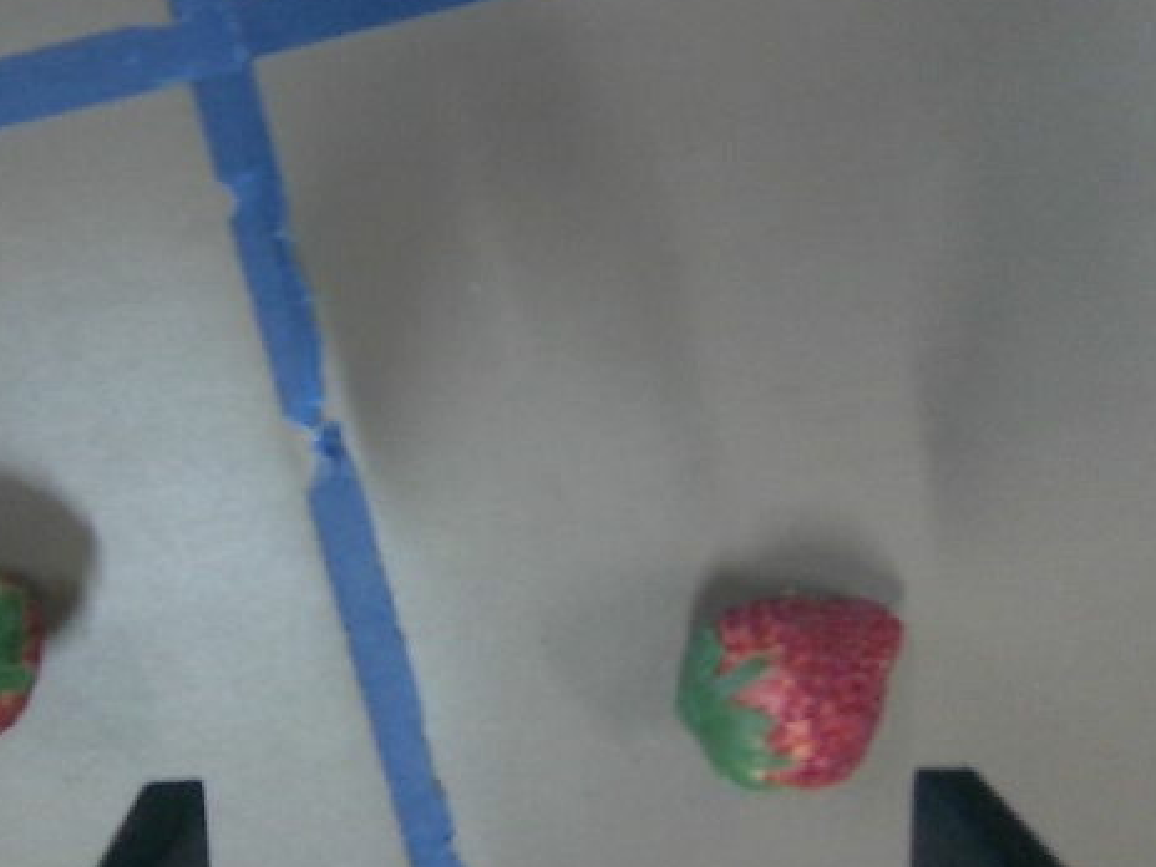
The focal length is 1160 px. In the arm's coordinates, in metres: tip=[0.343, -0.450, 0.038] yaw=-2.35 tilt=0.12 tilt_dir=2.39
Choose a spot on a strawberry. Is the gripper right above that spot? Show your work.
Strawberry: pixel (786, 681)
Going straight down, the gripper lands at: (535, 656)
Gap right in the picture ~ 0.038 m
Gap up in the picture ~ 0.007 m (as if seen from straight overhead; perspective puts the point's pixel below the landing spot)
Picture right, in the arm's axes = (cos(yaw), sin(yaw)) = (cos(-2.35), sin(-2.35)) = (-0.703, -0.711)
Picture up, in the arm's axes = (-sin(yaw), cos(yaw)) = (0.711, -0.703)
Move = gap right * picture right + gap up * picture up = 0.038 * (-0.703, -0.711) + 0.007 * (0.711, -0.703) = (-0.022, -0.032) m
New position = tip + move = (0.343, -0.450) + (-0.022, -0.032) = (0.321, -0.482) m
Distance to move = sqrt((-0.022)**2 + (-0.032)**2) = 0.039 m
Lined up (within 0.02 m)? 0.039 >= 0.02, so no
